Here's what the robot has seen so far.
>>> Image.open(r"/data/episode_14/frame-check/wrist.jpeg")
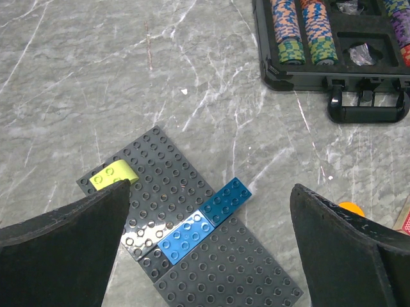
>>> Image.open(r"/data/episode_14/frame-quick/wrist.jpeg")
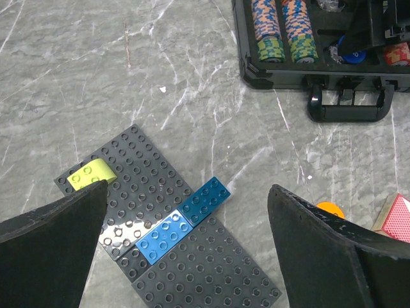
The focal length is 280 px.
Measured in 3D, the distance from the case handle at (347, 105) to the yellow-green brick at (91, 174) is 38 cm.
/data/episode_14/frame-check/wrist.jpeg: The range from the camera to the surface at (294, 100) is 44 cm.
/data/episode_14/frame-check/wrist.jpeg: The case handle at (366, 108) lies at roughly 42 cm from the camera.
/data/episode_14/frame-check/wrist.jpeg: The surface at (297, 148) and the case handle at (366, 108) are 13 cm apart.
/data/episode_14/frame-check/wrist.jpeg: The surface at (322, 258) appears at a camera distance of 10 cm.
